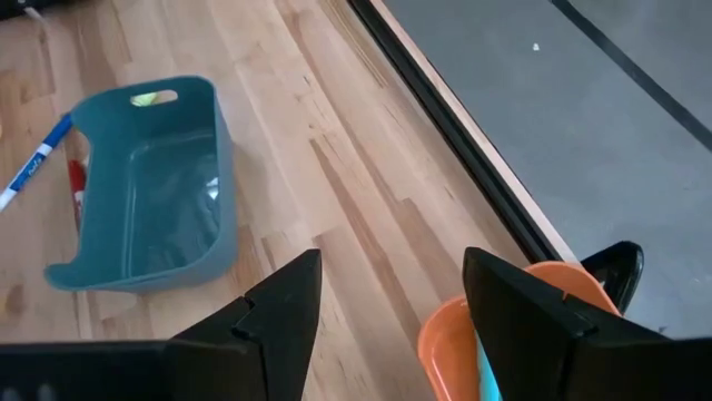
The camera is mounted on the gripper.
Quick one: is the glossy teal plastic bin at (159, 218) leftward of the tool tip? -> yes
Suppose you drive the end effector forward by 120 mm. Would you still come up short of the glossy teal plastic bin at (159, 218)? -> yes
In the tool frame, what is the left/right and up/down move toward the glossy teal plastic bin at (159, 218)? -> left 231 mm, then down 98 mm
